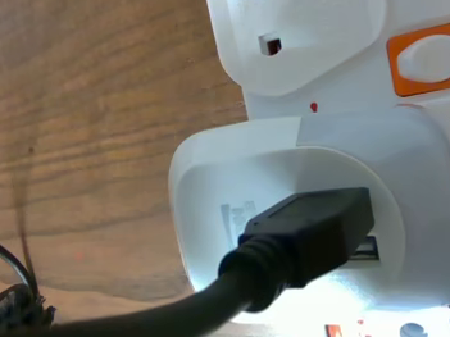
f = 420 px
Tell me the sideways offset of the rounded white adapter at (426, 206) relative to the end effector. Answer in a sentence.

Taken left-right from the claw, the rounded white adapter at (426, 206) is located 38 millimeters to the right.

